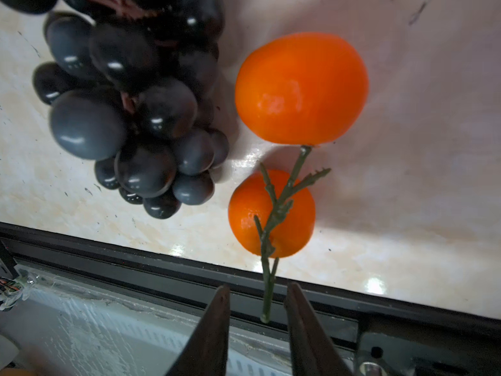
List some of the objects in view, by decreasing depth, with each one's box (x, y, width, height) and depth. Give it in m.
orange tomato: [228, 170, 88, 88]; 0.095 m
orange tomato: [235, 33, 134, 112]; 0.061 m

